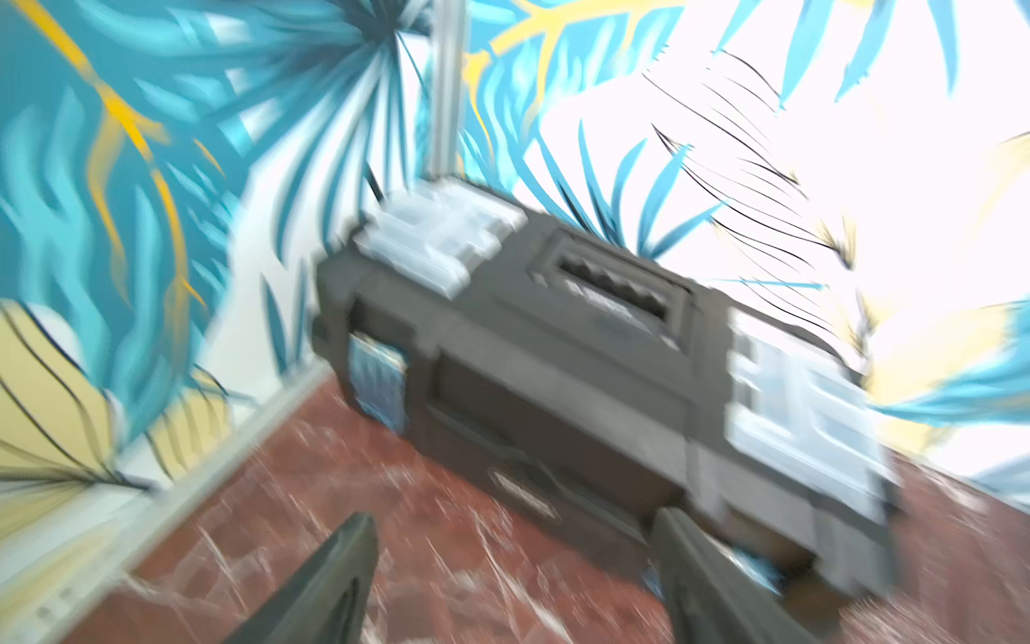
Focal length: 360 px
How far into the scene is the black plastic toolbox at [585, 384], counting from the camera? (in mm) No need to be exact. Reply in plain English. Somewhere near 218 mm.
